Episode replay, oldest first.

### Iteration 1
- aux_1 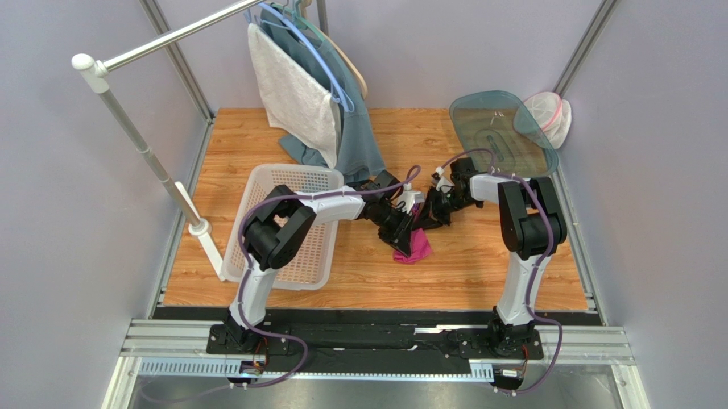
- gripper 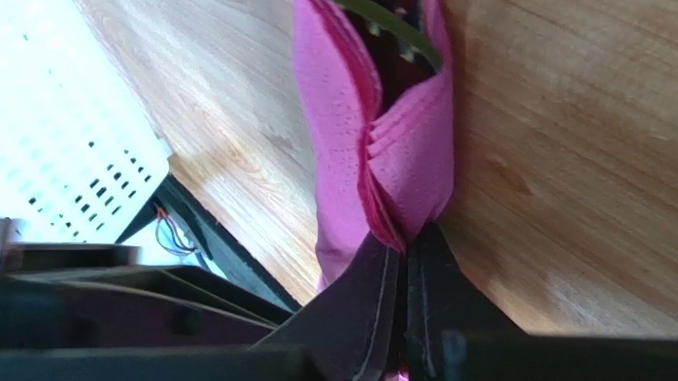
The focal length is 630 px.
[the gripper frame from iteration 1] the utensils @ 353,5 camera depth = 9.2 centimetres
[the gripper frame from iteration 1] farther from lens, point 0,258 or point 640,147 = Point 0,258

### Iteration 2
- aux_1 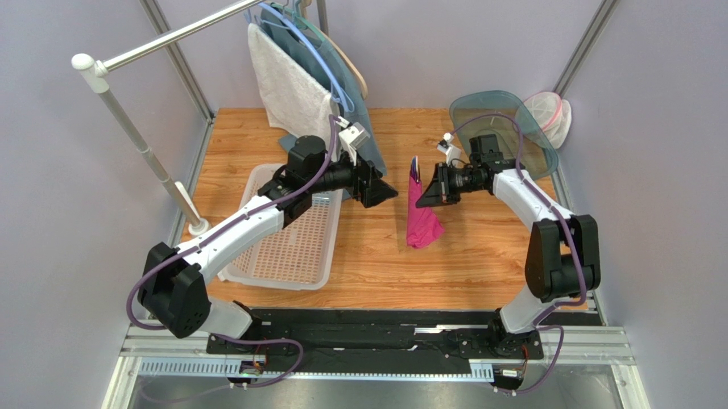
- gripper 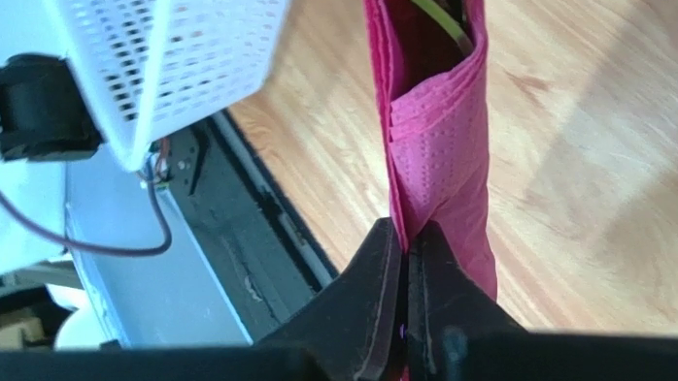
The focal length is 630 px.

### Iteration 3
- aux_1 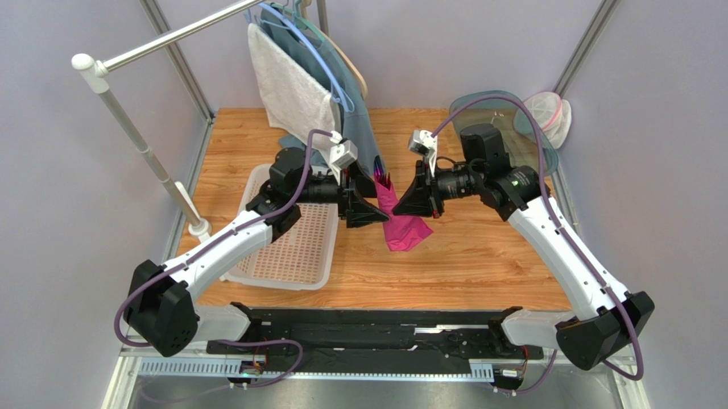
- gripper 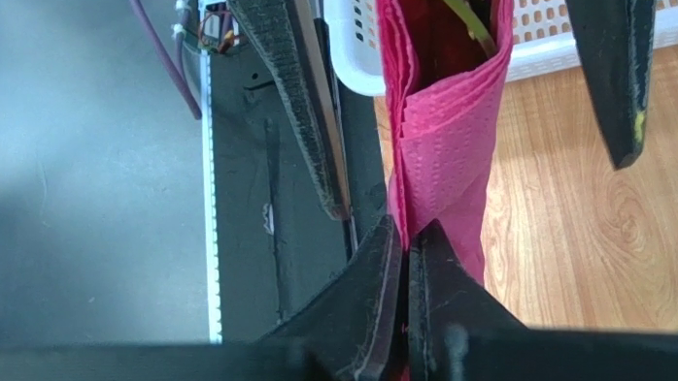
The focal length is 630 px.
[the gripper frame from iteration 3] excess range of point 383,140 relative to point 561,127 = 6.6 centimetres
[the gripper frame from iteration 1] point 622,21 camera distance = 6.6 centimetres
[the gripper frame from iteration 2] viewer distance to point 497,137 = 29.4 centimetres
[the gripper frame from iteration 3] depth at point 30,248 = 65.5 centimetres
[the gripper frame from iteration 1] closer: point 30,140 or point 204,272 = Point 204,272
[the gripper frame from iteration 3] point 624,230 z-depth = 40.1 centimetres
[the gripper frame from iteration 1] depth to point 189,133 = 32.7 centimetres
